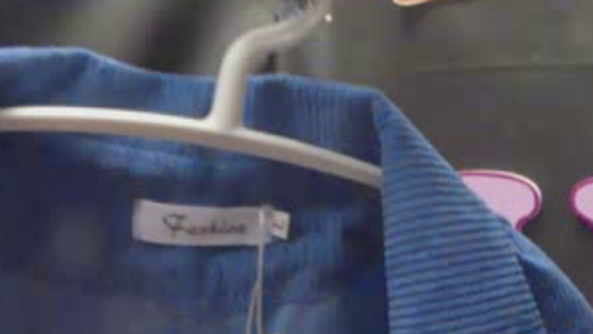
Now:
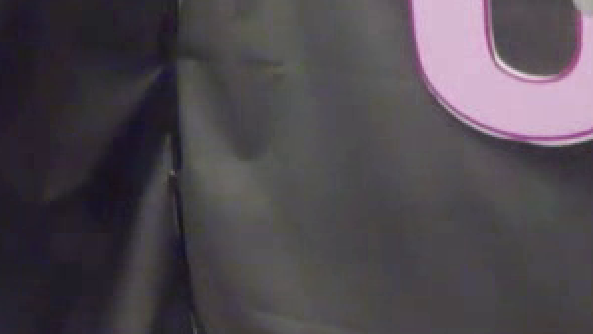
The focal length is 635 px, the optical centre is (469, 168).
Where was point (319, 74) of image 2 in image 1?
hidden
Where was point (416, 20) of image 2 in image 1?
hidden
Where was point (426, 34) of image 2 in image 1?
hidden
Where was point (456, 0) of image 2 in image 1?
hidden
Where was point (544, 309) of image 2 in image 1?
out of view
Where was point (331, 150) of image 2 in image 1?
out of view
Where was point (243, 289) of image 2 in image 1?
out of view
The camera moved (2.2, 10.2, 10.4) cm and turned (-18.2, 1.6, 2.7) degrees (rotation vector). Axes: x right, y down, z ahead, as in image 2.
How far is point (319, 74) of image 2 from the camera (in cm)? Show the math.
Same point in image 1: hidden, so can't triangulate
Depth by eye ≈ 69.4 cm
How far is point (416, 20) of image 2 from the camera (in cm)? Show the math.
Same point in image 1: hidden, so can't triangulate
Depth by eye ≈ 63.0 cm
